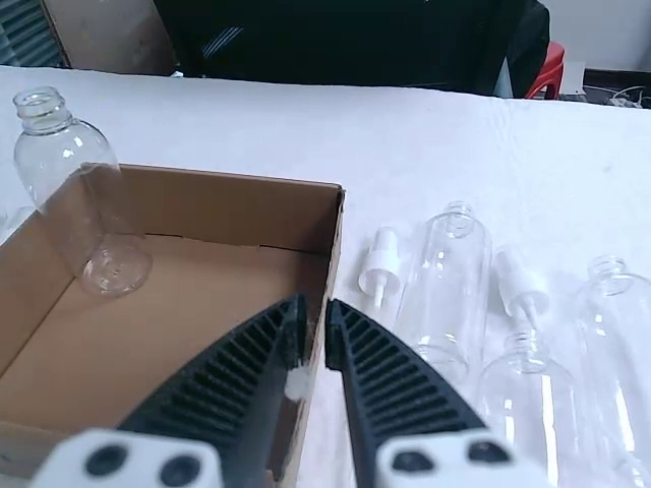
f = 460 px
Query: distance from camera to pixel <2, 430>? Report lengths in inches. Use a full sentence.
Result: Looking through the camera, pixel <2, 430> is about 5.9 in away.
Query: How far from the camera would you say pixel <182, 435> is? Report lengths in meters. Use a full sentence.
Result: The distance from the camera to pixel <182, 435> is 0.085 m.
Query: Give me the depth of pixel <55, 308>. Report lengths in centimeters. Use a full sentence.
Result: Seen from the camera, pixel <55, 308> lies at a depth of 25.5 cm.
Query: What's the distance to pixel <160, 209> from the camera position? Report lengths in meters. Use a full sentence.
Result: The camera sees pixel <160, 209> at a depth of 0.280 m.
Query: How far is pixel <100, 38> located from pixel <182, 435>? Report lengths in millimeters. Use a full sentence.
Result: The Euclidean distance from pixel <100, 38> to pixel <182, 435> measures 1403 mm.
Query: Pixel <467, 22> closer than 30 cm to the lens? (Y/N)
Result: N
